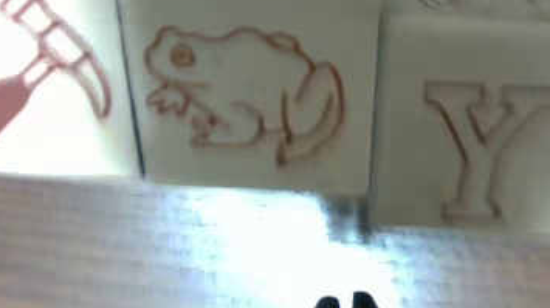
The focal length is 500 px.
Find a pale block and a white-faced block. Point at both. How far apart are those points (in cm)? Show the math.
Pale block: at (250, 17), depth ≈ 5.7 cm
White-faced block: at (507, 54), depth ≈ 5.8 cm
Difference in the image plane ≈ 3.0 cm
Depth difference = 5.8 − 5.7 = 0.1 cm
Distance = √(difference in the image plane² + depth difference²) = √(3.0² + 0.1²) = 3.0 cm
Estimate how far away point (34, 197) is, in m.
0.105
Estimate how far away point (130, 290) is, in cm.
11.5
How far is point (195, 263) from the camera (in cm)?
11.1
